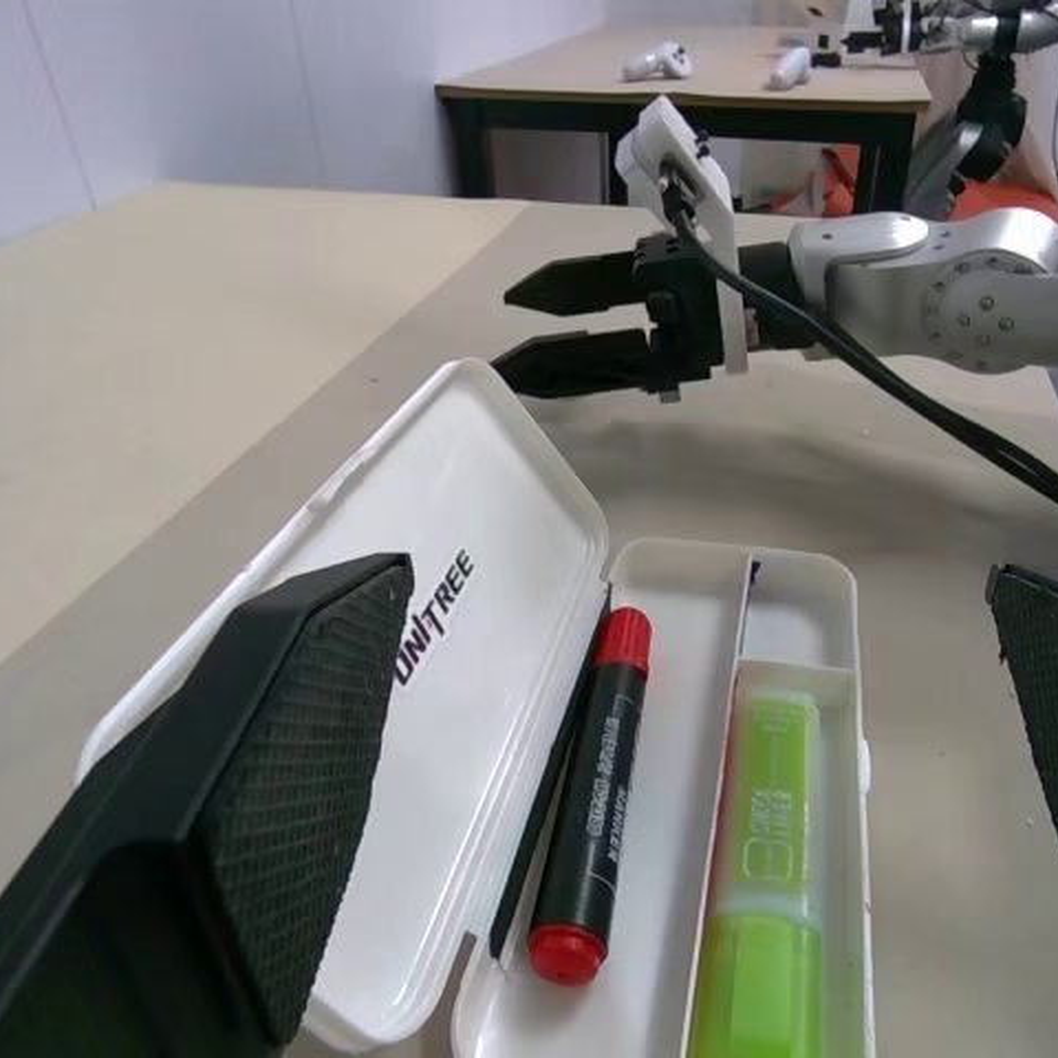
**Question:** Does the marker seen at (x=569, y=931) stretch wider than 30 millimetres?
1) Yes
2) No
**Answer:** 2

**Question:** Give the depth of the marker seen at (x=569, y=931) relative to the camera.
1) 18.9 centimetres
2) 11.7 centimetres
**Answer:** 1

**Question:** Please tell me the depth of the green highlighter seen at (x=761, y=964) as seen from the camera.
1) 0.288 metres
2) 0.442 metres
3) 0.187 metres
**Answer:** 3

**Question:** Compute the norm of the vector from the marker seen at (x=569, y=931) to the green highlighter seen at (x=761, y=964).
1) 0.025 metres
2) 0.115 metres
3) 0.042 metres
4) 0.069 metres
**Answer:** 3

